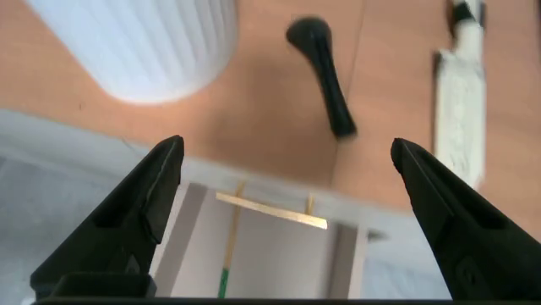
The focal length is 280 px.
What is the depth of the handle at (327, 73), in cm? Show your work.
Actual size: about 13.4 cm
Edge pixels: (301, 18), (356, 132)
Size in the image = sqrt((356 - 301)^2 + (132 - 18)^2) = 127 px
Depth = focal length * actual size / size in the image = 280 * 13.4 / 127 = 29.5 cm
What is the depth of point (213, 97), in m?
0.28
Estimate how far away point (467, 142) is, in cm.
26.7
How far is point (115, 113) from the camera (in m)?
0.27
